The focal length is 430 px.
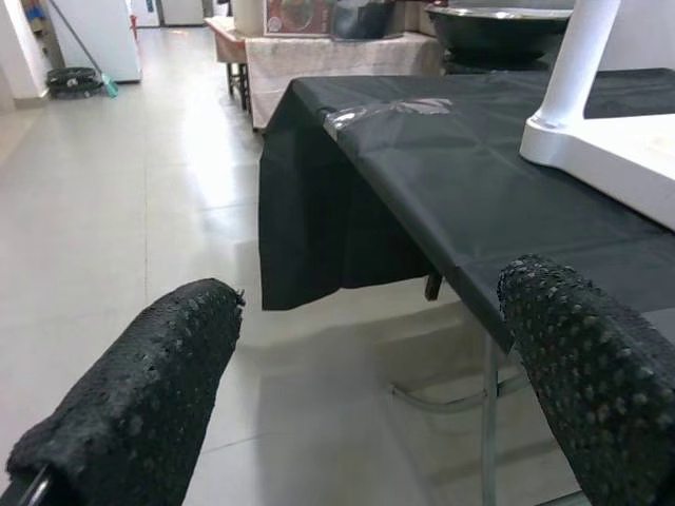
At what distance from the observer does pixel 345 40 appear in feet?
4.041

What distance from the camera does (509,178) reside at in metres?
0.432

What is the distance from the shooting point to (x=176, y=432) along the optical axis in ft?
0.224

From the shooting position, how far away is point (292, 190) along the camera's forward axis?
2.774 ft

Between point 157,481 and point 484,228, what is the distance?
32.1 centimetres

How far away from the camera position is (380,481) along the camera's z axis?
0.865m

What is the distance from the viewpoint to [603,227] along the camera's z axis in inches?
14.11

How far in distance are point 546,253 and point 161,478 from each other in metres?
0.312

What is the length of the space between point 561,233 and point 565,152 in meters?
0.146

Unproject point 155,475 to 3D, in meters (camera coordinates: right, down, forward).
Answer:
(-0.029, 0.034, 0.064)

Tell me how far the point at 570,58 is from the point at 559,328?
0.443 meters

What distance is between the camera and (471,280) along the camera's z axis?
0.970ft

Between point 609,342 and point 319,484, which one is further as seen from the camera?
point 319,484

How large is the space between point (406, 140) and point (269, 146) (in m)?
0.414

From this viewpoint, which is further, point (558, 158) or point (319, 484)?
point (319, 484)

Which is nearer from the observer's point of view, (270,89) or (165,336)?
(165,336)

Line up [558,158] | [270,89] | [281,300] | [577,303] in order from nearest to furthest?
[577,303]
[558,158]
[281,300]
[270,89]

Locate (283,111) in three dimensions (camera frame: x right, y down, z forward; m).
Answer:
(-0.118, -0.259, 0.794)

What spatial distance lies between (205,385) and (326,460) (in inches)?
36.10

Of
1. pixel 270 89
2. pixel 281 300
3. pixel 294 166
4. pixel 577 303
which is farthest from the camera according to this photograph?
pixel 270 89

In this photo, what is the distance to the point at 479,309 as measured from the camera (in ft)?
0.932

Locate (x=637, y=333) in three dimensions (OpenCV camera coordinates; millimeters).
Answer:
(45, 13, 66)

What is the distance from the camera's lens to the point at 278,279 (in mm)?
975
